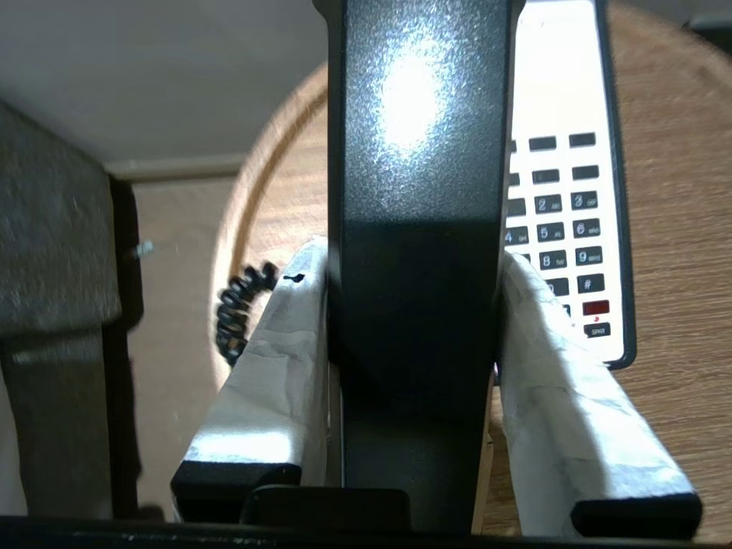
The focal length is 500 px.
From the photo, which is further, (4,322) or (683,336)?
(4,322)

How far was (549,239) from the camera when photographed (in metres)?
0.27

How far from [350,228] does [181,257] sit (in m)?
0.87

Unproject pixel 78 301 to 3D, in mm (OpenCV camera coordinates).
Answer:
(-383, 36, 653)

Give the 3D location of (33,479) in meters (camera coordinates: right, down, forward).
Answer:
(-0.388, 0.240, 0.568)

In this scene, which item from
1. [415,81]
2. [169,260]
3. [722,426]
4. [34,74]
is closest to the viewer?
[415,81]

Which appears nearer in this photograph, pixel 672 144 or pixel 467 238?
pixel 467 238

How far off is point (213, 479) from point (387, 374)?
0.05 metres

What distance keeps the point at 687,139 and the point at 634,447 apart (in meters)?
0.32

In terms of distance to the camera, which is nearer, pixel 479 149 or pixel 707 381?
pixel 479 149

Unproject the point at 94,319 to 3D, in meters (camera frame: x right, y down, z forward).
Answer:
(-0.386, 0.065, 0.701)

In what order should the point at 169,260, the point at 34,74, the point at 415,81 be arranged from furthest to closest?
the point at 169,260
the point at 34,74
the point at 415,81

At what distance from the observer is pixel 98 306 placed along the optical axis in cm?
71.0

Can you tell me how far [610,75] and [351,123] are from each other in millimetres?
223

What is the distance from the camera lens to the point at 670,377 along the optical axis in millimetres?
307

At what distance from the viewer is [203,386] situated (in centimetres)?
90.0

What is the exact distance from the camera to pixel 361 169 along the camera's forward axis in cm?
10.9

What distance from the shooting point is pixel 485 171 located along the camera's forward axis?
0.11 meters

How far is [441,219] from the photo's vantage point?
4.34 inches

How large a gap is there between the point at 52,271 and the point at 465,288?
2.076ft

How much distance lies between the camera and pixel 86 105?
59.9cm

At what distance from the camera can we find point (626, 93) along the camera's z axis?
0.32 meters

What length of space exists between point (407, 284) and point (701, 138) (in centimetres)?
31.0
